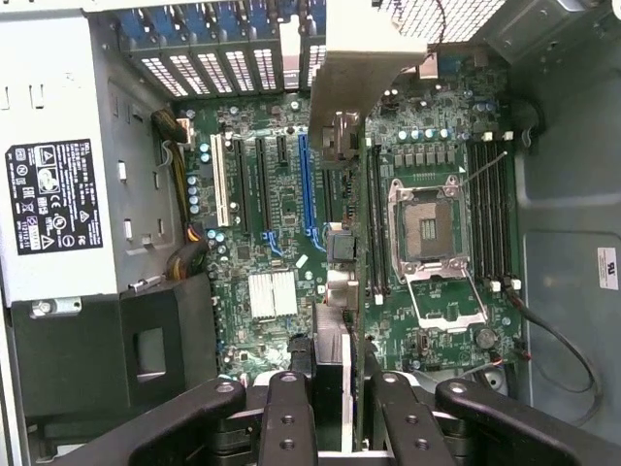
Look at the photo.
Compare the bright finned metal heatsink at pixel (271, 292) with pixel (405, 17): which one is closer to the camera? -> The nearer one is pixel (405, 17).
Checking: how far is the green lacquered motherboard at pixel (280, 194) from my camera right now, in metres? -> That's 0.371 metres.
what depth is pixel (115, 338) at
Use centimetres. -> I'd say 22.7 centimetres.
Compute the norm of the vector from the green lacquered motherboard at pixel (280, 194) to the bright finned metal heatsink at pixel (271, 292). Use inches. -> About 3.7 inches apart.
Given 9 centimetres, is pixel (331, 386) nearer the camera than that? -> nope
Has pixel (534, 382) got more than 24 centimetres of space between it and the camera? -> yep
